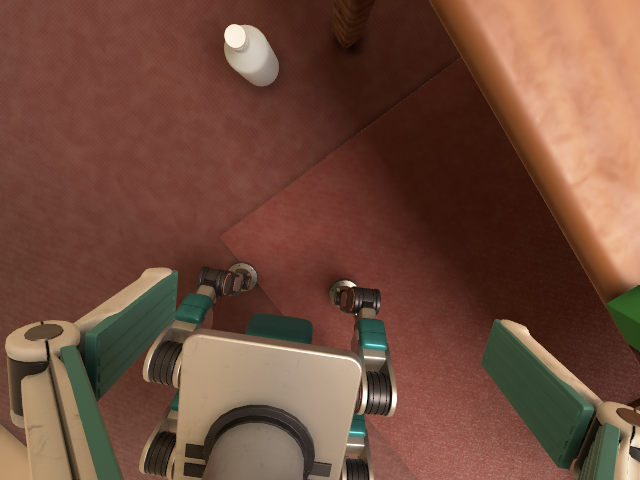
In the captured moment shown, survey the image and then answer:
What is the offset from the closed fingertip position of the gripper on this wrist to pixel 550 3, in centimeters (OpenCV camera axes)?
(19.6, -24.4, 15.2)

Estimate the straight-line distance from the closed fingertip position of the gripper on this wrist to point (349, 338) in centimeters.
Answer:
107.1

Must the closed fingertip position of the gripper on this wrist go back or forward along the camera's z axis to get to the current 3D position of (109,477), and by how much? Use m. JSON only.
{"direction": "back", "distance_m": 0.102}

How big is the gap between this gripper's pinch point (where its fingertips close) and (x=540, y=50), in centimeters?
32.7

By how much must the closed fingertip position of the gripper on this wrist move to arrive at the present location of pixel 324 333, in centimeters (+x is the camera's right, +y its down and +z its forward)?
(0.8, 27.0, 102.4)

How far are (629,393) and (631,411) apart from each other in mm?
1548

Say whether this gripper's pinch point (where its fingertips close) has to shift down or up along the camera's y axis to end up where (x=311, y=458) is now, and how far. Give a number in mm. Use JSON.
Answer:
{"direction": "down", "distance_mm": 347}

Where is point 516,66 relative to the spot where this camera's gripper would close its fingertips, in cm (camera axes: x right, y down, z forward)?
(17.4, -19.5, 16.5)

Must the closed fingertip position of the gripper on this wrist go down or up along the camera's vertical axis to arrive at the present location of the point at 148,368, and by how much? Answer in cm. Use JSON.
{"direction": "down", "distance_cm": 20.3}

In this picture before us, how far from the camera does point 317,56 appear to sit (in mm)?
991

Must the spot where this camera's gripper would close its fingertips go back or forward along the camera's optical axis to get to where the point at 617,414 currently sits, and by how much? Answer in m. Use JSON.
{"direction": "back", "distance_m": 0.060}

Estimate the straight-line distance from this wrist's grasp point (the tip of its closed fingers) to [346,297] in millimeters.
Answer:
777

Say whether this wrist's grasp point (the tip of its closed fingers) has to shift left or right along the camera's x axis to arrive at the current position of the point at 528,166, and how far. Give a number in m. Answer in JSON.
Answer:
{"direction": "right", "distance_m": 0.209}

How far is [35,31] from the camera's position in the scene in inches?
38.78

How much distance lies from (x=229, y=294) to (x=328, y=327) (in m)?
0.40

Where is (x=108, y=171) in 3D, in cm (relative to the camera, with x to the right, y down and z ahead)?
(-62.7, -20.3, 107.9)

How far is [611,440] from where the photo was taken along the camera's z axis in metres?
0.10

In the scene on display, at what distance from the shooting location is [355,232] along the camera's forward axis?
1104mm

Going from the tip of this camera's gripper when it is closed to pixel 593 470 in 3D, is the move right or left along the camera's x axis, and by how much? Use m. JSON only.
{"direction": "right", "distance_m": 0.061}

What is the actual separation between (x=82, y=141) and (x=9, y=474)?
117.5 centimetres
